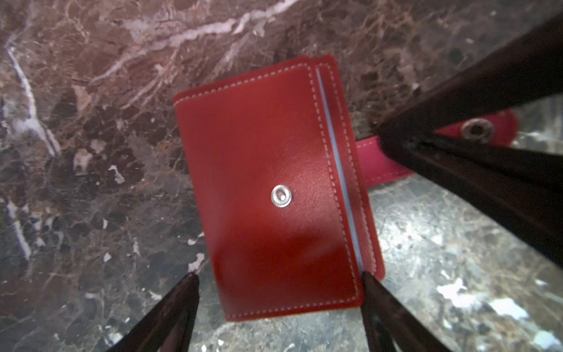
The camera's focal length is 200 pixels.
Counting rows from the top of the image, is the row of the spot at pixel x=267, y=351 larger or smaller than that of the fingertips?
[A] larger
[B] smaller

A

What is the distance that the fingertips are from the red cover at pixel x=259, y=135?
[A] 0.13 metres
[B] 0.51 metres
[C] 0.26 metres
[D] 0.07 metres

D

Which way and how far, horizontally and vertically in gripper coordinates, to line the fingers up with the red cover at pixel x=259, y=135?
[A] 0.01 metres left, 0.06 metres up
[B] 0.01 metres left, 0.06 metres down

A

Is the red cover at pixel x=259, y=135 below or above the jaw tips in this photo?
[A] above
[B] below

A

